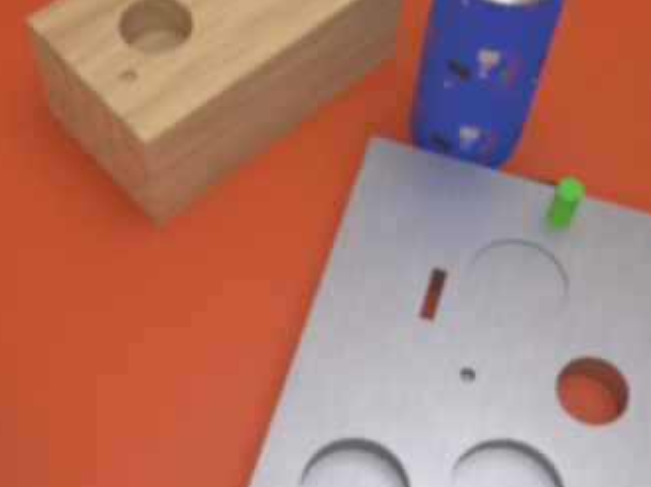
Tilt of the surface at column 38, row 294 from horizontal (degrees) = 0
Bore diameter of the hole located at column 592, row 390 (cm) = 3.1
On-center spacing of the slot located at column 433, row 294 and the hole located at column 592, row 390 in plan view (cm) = 7.7
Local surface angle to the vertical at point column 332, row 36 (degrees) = 0
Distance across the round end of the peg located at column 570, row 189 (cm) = 1.1
